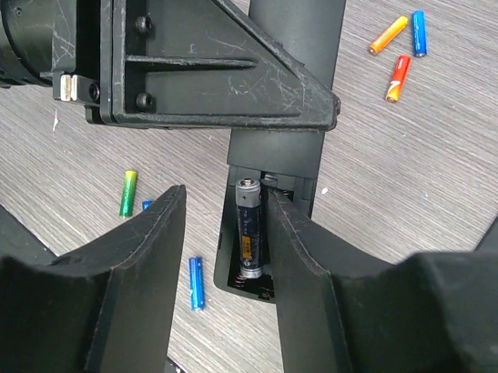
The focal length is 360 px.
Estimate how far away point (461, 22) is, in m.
0.320
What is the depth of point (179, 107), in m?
0.141
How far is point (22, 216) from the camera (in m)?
0.347
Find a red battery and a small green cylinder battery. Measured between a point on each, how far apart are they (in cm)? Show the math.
Red battery: pixel (392, 95), depth ≈ 30.5 cm
Small green cylinder battery: pixel (127, 196), depth ≈ 32.4 cm
Gap in the image plane ≈ 24.9 cm
Depth gap = 32.4 - 30.5 = 1.9 cm
Total distance = √(gap in the image plane² + depth gap²) = √(24.9² + 1.9²) = 25.0 cm
